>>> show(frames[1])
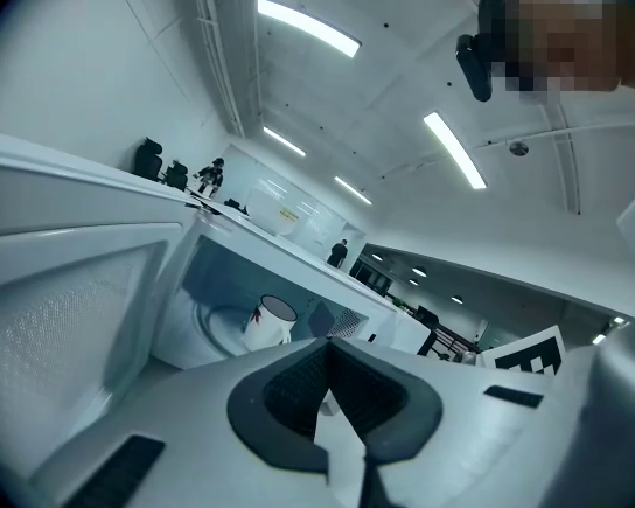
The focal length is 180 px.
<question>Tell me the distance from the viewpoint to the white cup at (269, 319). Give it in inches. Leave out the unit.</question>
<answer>10.7</answer>
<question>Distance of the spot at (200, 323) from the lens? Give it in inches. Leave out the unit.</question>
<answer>10.8</answer>
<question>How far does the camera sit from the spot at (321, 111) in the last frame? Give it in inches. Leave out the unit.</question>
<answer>133.1</answer>
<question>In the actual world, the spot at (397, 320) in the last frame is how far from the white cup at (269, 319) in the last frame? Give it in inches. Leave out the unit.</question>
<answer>8.4</answer>
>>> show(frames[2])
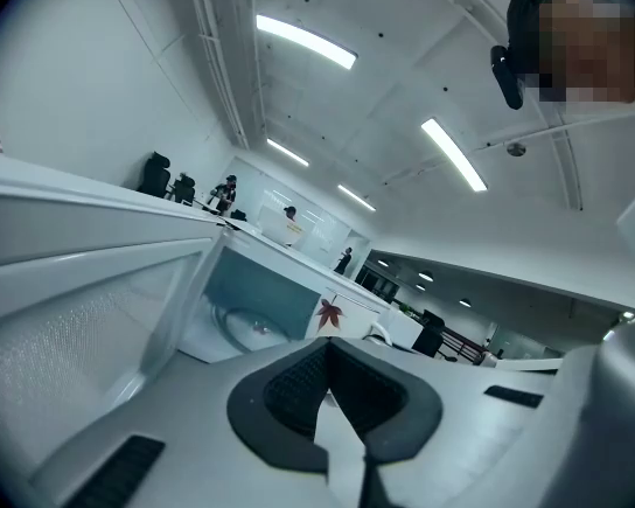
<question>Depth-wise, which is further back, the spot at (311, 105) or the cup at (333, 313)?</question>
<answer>spot at (311, 105)</answer>
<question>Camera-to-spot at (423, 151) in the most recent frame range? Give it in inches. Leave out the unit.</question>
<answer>108.4</answer>
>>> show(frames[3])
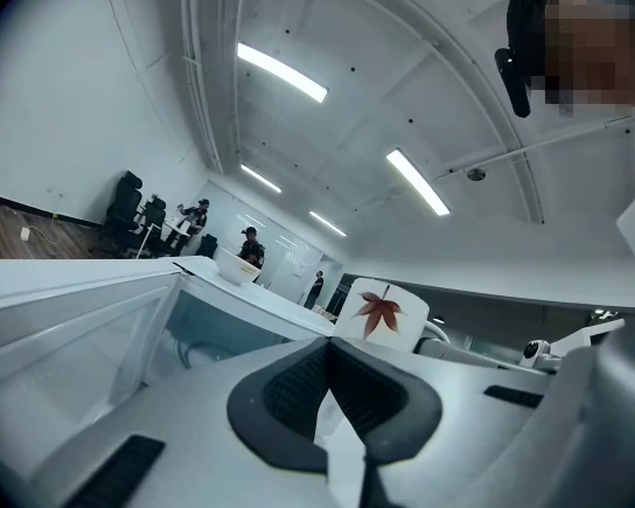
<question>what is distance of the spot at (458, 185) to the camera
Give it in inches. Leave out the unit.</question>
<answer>90.9</answer>
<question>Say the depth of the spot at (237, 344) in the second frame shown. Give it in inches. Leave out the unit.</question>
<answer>12.0</answer>
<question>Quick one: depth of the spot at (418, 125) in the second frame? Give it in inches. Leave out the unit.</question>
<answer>90.2</answer>
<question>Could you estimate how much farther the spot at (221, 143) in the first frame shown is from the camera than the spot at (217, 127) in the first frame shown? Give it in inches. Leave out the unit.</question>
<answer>28.1</answer>
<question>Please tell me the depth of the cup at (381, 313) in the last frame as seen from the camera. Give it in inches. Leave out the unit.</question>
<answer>5.0</answer>
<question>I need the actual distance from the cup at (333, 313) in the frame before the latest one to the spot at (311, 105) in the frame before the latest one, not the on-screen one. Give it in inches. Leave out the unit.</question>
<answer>177.7</answer>
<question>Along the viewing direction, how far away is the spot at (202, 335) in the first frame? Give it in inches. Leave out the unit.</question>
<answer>10.0</answer>
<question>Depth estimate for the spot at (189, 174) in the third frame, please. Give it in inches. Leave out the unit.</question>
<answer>153.0</answer>
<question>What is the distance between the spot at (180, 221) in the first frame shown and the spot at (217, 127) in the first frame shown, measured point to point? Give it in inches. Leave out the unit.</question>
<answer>216.1</answer>
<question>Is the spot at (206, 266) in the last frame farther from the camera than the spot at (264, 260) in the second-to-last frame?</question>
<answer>yes</answer>
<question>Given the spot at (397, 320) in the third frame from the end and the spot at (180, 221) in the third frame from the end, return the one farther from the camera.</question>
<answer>spot at (397, 320) in the third frame from the end</answer>
